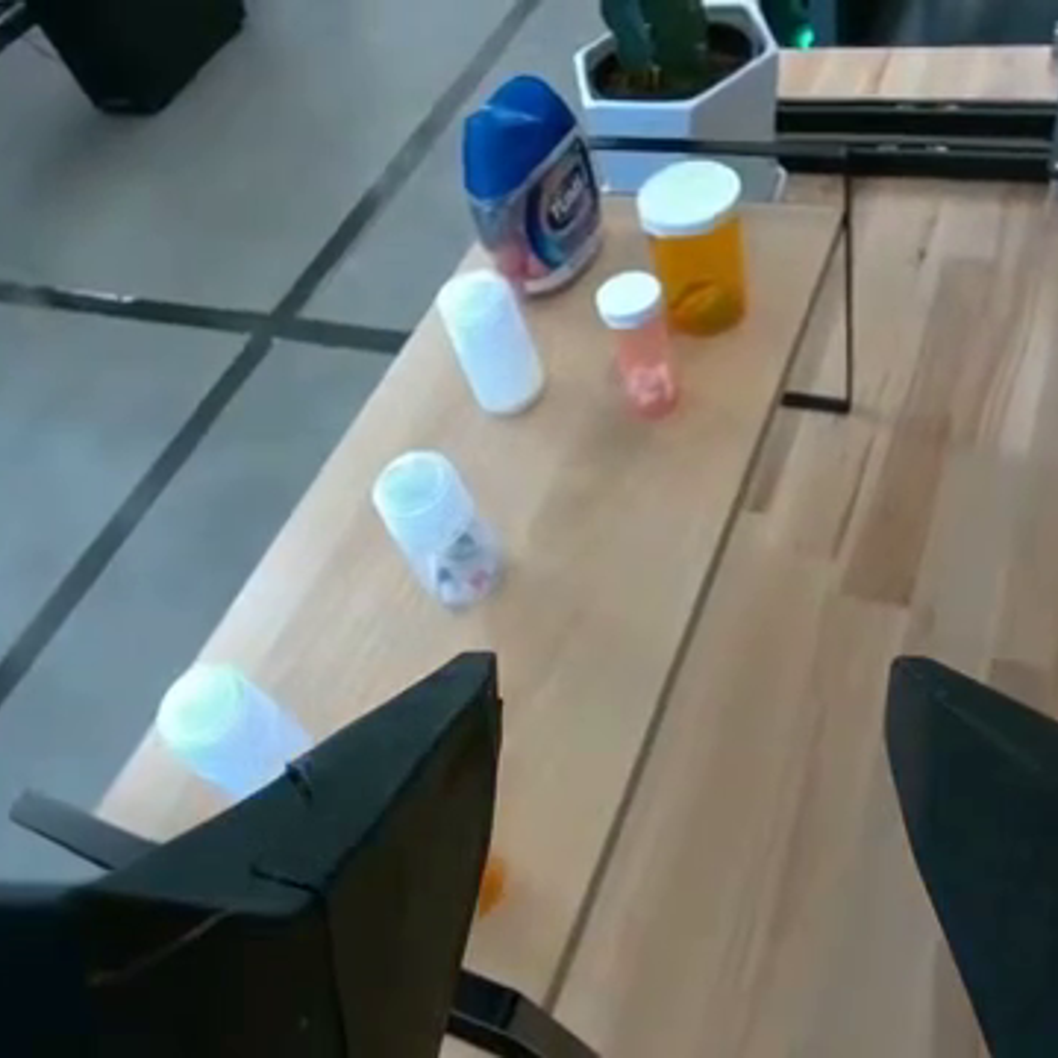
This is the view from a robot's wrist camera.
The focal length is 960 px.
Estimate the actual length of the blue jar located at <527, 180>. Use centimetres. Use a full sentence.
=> The real-world length of the blue jar located at <527, 180> comes to approximately 9.6 cm.
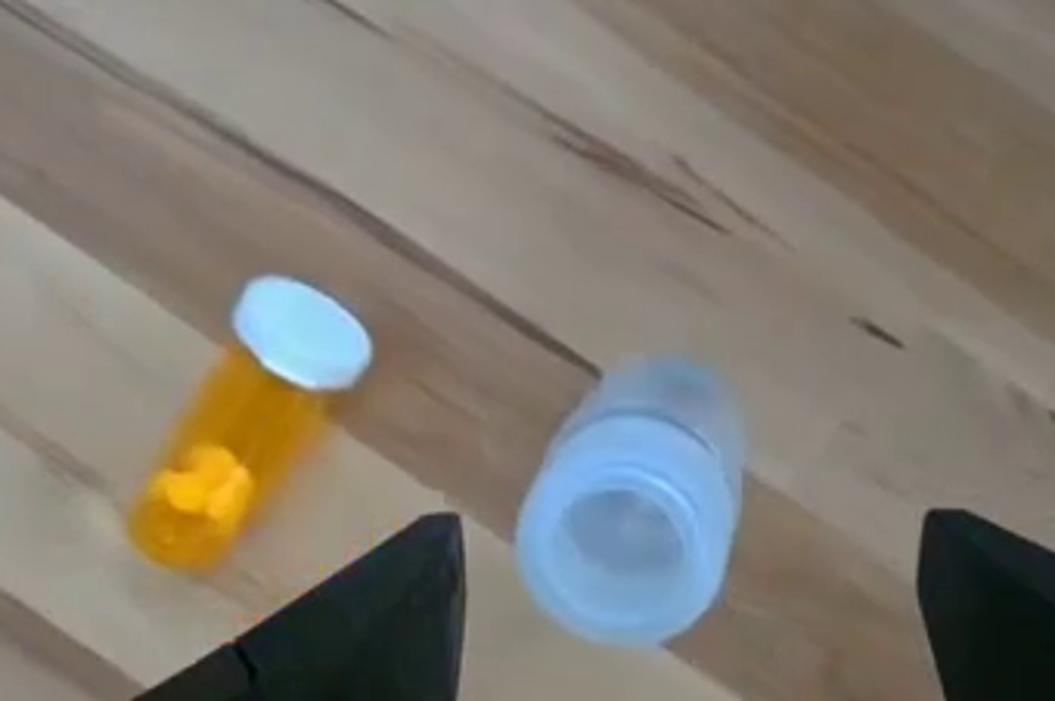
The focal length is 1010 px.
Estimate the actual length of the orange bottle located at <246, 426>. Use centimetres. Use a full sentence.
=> The real-world length of the orange bottle located at <246, 426> comes to approximately 6.8 cm.
